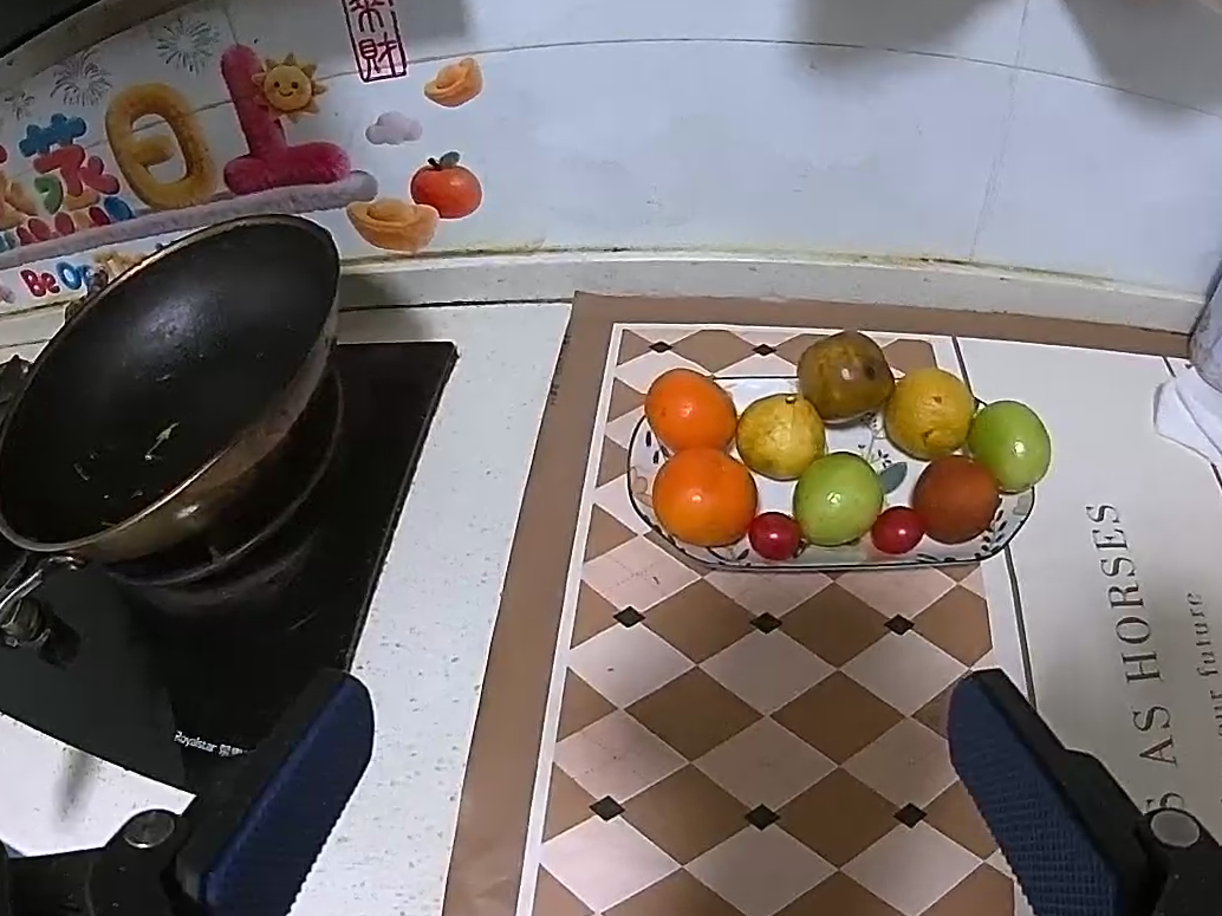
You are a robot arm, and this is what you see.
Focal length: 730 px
Would it be a mistake to describe the red fruit located at (955, 498) as being to the right of the black wok in this photo? Return JSON.

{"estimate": "no"}

Sweeping a sheet leftward across the whole view, which ends up covered last: the red fruit located at (955, 498) or the black wok? Return JSON.

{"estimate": "the black wok"}

Would rotating the camera to the left push the oval patterned plate located at (1008, 533) further from the centre of view? Return JSON.

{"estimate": "yes"}

